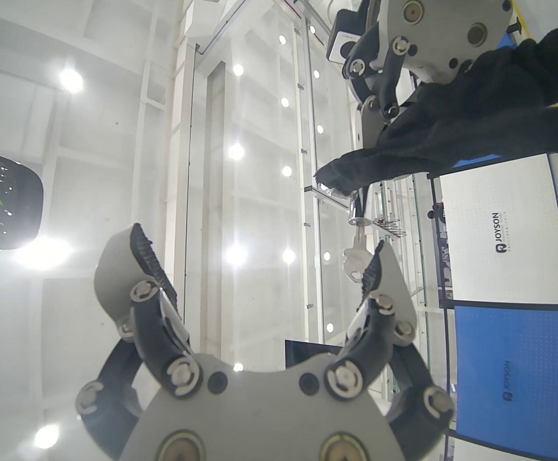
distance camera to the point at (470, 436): 202.3 cm
